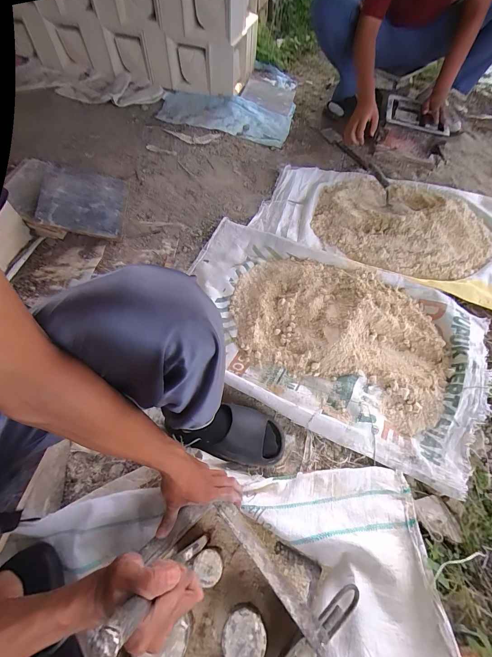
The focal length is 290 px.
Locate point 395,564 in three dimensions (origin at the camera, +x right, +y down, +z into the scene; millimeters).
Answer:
(249, 390, 490)

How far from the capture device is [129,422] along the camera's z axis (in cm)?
30.1

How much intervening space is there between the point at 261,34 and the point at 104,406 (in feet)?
6.06

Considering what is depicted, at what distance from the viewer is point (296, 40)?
161.5 centimetres

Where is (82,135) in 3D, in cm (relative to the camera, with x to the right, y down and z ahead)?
(-65.4, -76.9, 116.8)

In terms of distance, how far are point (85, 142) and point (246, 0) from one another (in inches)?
31.82

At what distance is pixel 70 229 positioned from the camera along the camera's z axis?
2.835 ft

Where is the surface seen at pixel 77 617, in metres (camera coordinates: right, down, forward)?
(-0.161, 0.276, 0.284)

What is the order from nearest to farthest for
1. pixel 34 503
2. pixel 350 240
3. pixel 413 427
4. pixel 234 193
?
pixel 34 503, pixel 413 427, pixel 350 240, pixel 234 193

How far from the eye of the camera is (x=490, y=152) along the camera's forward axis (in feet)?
4.08

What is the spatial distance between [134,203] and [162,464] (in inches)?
35.69

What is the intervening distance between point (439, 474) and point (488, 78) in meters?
2.11

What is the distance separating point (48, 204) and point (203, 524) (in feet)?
3.02

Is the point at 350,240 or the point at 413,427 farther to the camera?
the point at 350,240

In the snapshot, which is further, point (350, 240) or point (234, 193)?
point (234, 193)

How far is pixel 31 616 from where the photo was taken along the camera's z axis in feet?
0.89

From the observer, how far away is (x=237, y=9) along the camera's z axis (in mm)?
1053

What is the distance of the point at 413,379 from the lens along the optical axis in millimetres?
682

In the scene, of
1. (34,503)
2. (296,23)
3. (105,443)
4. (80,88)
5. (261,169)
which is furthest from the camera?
(296,23)

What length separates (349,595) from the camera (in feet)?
1.42

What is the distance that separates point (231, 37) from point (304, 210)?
75.5 centimetres

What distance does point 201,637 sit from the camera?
42.6cm

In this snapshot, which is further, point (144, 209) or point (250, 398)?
point (144, 209)
